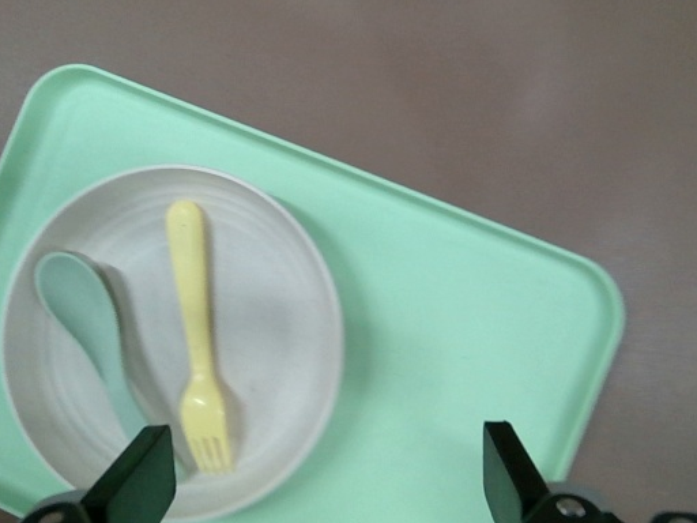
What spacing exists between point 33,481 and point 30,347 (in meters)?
0.083

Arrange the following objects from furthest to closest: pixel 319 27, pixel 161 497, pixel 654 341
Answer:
pixel 319 27
pixel 654 341
pixel 161 497

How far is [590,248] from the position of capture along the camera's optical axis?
0.298 m

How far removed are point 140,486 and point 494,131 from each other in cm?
25.8

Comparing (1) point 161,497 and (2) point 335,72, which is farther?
(2) point 335,72

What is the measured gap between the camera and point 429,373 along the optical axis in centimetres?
30.5

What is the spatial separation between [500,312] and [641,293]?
81mm

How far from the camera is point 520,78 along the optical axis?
305 mm

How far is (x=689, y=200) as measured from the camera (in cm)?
29.2

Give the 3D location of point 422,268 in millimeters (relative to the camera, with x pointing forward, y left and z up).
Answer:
(307, -43, -4)

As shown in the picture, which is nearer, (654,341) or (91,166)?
(654,341)

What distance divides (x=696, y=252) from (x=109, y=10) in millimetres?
388

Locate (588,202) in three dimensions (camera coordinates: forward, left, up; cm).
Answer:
(29.9, -13.9, 3.4)

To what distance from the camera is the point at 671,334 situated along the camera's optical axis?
0.292 meters

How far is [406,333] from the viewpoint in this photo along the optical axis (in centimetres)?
30.8

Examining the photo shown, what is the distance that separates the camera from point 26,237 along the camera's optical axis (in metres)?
0.334

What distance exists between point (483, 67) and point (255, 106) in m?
0.141

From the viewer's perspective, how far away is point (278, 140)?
0.308 m

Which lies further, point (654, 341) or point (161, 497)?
point (654, 341)

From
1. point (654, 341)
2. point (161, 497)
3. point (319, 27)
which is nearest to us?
point (161, 497)

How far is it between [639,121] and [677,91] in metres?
0.028

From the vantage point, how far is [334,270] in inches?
12.34

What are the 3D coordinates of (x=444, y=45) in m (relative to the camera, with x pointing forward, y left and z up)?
(0.310, -0.058, 0.130)
